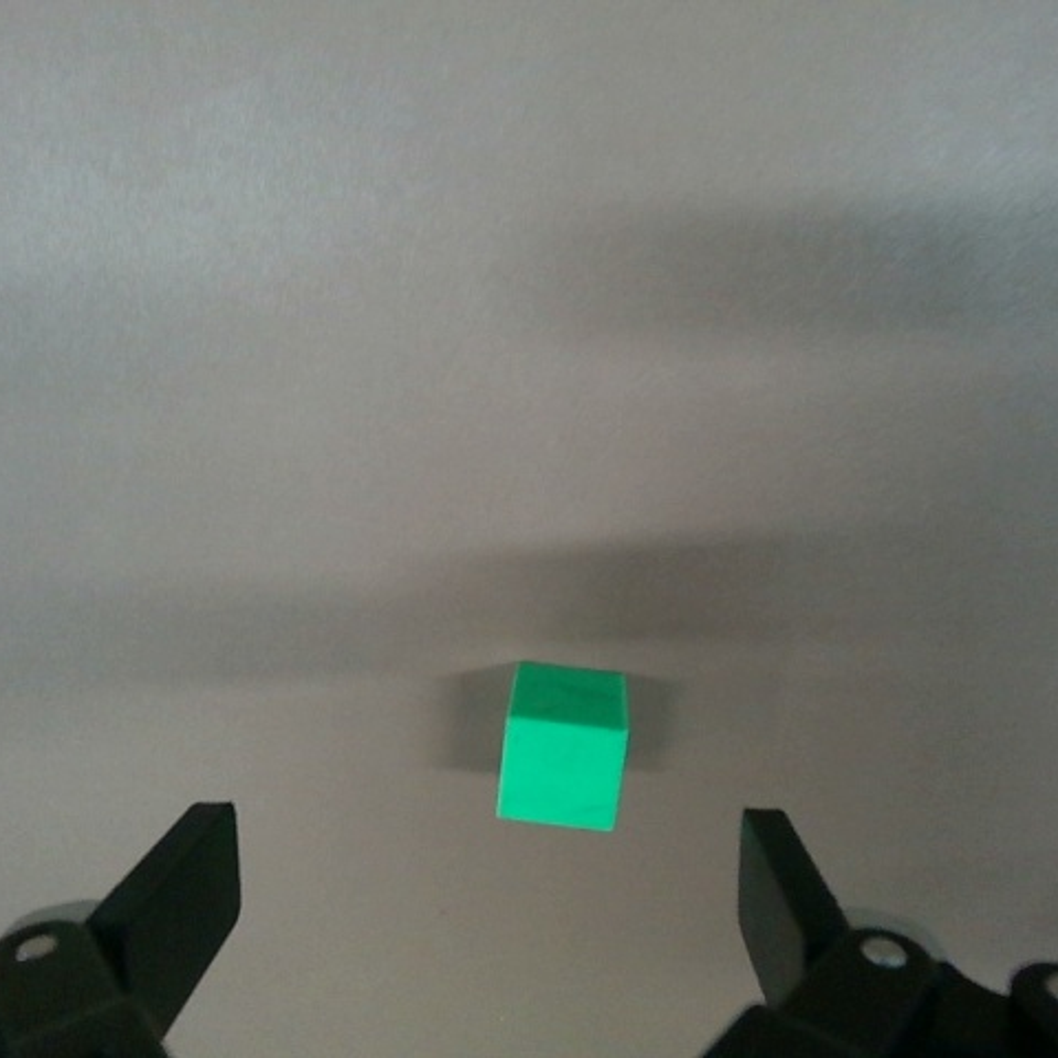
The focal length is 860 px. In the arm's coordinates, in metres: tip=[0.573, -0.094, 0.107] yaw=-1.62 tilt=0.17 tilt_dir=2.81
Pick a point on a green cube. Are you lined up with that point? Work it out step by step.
Green cube: pixel (565, 748)
Where the gripper would land: (519, 693)
Offset right in the image: about 0.014 m
Offset up in the image: about -0.012 m
Image right, in the arm's axes = (cos(yaw), sin(yaw)) = (cos(-1.62), sin(-1.62)) = (-0.049, -0.999)
Image up, in the arm's axes = (-sin(yaw), cos(yaw)) = (0.999, -0.049)
Move = offset right * image right + offset up * image up = 0.014 * (-0.049, -0.999) + (-0.012) * (0.999, -0.049) = (-0.013, -0.013) m
Goal = tip + move = (0.573, -0.094) + (-0.013, -0.013) = (0.560, -0.107) m
Distance to move = sqrt((-0.013)^2 + (-0.013)^2) = 0.018 m
Lined up (within 0.02 m)? 0.018 < 0.02, so yes
